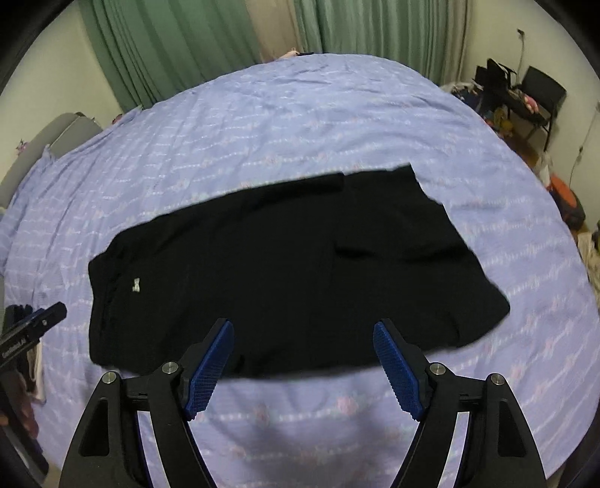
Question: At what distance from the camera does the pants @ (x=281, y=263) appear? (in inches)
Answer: 9.5

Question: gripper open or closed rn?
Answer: It's open, with a wide gap between the fingers.

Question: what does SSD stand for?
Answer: solid-state drive

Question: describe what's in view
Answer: A dark garment lies spread on a bed with a light purple patterned sheet, with two gripper fingers in front, curtains behind and a black chair at the far right.

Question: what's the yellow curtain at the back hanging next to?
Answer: no yellow curtain, they're green and beige

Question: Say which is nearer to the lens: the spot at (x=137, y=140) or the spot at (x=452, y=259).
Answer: spot at (x=452, y=259)

